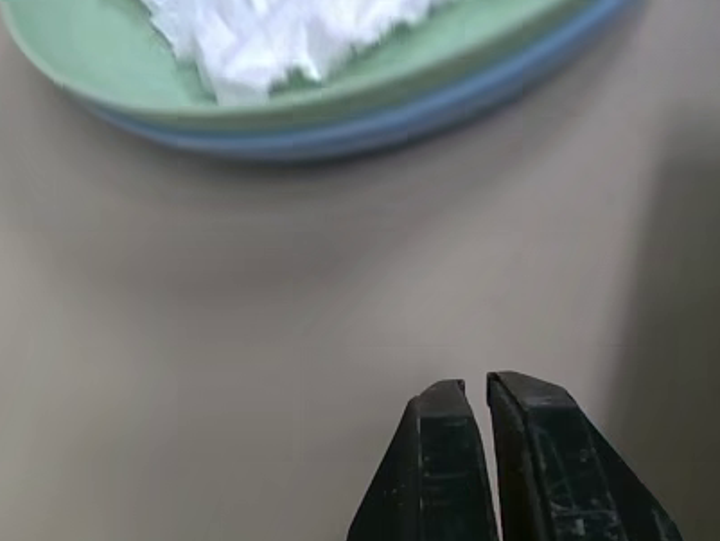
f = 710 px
d(the mint green plate seen at (87, 22), the light blue plate seen at (435, 106)): 109mm
camera distance difference the light blue plate seen at (435, 106) vs the surface at (690, 363): 25mm
sensor-to-mint green plate seen at (87, 22) distance: 201mm
measured depth of the surface at (505, 261): 144mm
depth of the surface at (474, 452): 73mm
